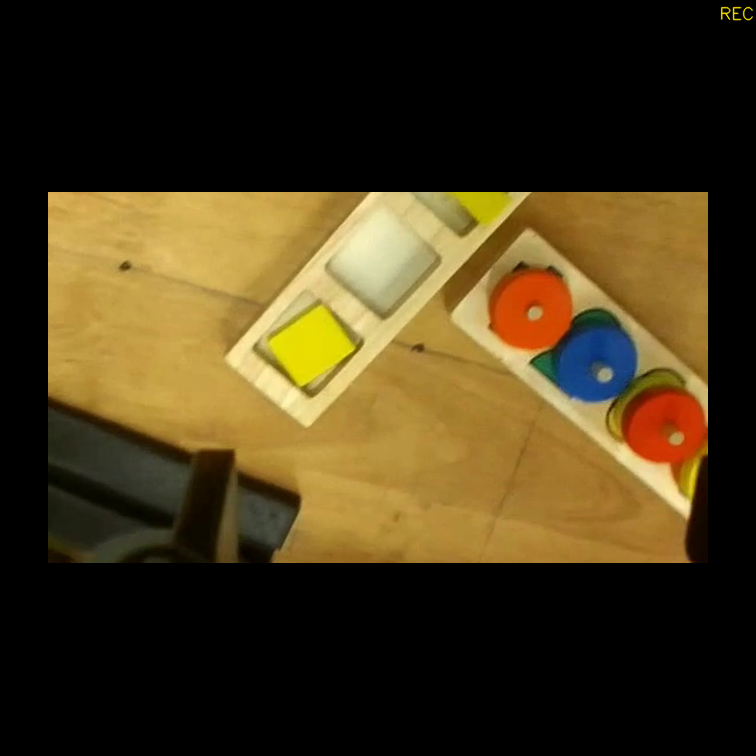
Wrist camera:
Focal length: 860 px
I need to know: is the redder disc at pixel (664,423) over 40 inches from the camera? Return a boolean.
false
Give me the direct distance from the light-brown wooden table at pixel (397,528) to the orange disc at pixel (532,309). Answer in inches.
approximately 5 inches
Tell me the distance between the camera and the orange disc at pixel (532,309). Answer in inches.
approximately 15 inches
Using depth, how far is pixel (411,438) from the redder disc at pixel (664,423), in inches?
approximately 5 inches
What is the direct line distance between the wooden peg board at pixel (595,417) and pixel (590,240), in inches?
approximately 3 inches
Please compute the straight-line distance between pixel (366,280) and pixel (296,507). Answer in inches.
approximately 5 inches
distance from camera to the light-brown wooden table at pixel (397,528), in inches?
approximately 18 inches
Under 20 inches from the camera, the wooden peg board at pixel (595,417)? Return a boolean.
true
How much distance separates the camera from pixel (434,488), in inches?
approximately 17 inches
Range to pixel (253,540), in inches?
approximately 17 inches
